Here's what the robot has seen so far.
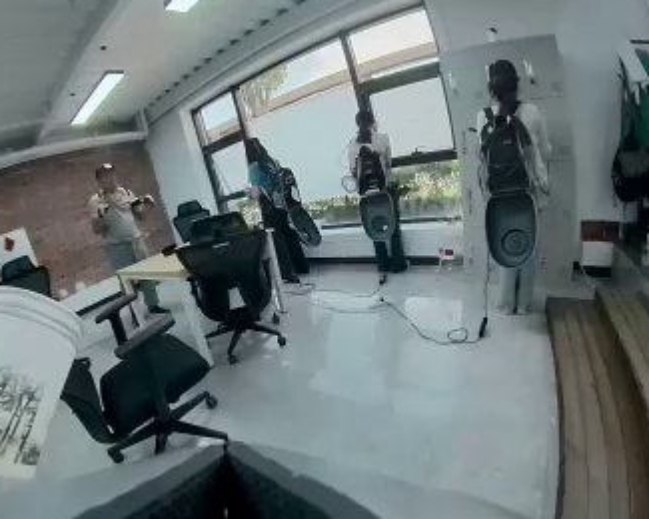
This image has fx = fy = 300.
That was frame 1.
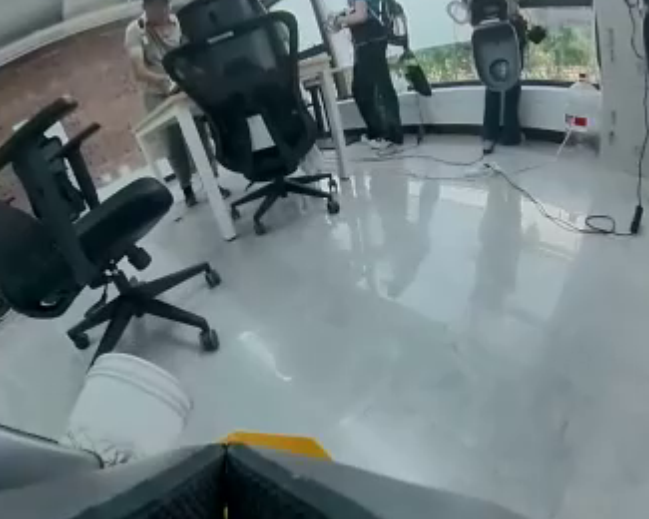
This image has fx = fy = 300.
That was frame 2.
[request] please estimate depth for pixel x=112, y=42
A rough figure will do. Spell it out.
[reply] three hundred four centimetres
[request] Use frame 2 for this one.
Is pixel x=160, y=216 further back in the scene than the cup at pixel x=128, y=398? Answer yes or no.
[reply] yes
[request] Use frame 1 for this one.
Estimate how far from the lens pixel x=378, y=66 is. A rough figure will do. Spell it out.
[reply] three hundred thirteen centimetres
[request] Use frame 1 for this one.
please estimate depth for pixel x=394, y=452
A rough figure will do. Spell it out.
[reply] one hundred sixteen centimetres
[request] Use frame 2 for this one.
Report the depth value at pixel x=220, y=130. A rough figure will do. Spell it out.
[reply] one hundred twenty-eight centimetres
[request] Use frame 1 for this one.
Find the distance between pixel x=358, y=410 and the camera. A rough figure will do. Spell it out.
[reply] one hundred forty-two centimetres
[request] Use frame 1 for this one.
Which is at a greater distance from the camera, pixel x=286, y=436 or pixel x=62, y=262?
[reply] pixel x=62, y=262
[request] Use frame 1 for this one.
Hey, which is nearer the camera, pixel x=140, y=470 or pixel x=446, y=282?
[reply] pixel x=140, y=470
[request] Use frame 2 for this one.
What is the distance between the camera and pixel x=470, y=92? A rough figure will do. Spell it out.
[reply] two hundred forty-two centimetres
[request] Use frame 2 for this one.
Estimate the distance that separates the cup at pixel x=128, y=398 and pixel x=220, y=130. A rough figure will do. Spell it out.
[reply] one hundred thirty-seven centimetres
